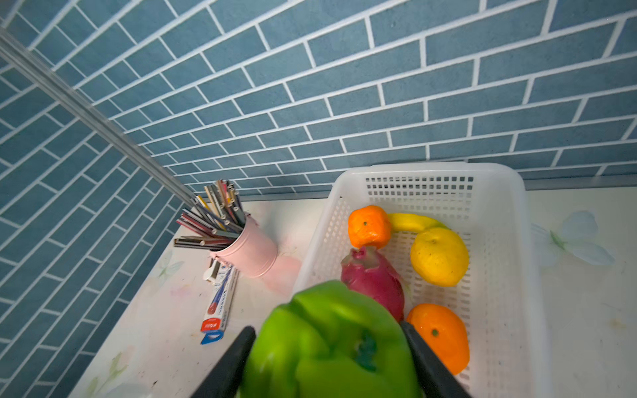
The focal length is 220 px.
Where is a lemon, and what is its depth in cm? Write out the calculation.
Location: (439, 249)
Edges: (428, 282), (451, 230)
Apparent size = √((451 − 428)² + (282 − 230)²) = 57 px
Real size ≈ 7.4 cm
Distance from the camera = focal length × real size ÷ apparent size = 220 × 7.4 ÷ 57 = 28.6 cm
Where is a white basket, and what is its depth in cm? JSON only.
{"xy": [474, 196], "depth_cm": 34.6}
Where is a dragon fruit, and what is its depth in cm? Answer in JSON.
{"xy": [370, 277], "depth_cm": 29.3}
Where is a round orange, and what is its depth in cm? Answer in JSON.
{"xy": [439, 325], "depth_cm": 27.0}
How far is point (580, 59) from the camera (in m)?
0.26
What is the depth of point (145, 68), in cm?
43.3
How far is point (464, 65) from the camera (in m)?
0.30
